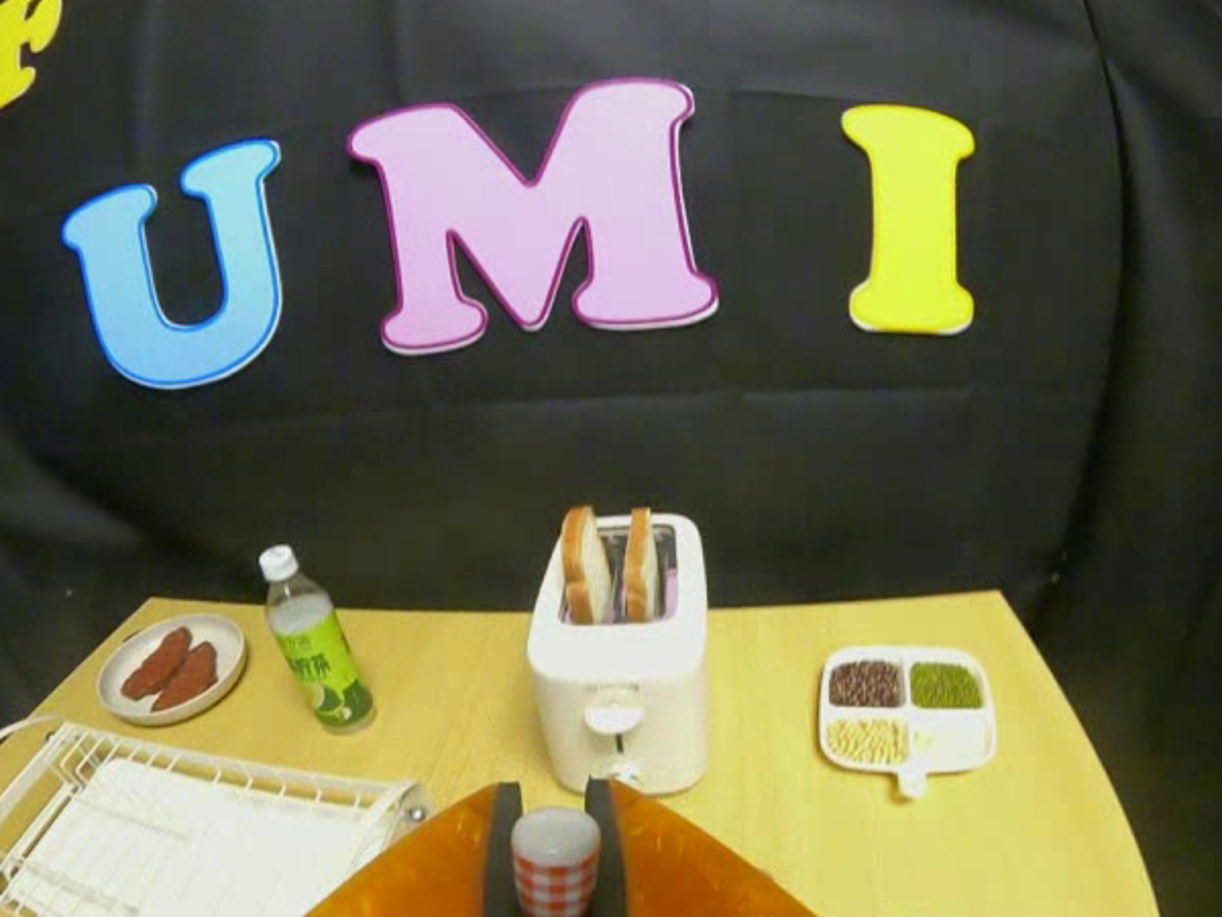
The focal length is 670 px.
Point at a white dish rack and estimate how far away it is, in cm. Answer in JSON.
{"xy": [143, 846], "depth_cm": 43.0}
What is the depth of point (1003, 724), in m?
0.46
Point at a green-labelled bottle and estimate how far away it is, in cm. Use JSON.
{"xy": [296, 602], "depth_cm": 52.1}
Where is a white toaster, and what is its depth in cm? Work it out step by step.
Position in the image: (622, 673)
Endpoints: (528, 656), (703, 653)
Apparent span = √((703 − 528)² + (656 − 653)²) = 175 px
True span ≈ 11.3 cm
Depth = focal length × true span ÷ apparent span = 670 × 11.3 ÷ 175 = 43.3 cm
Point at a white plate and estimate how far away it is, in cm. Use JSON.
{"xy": [214, 628], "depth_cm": 73.2}
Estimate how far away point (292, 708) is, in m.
0.62
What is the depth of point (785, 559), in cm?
77.9
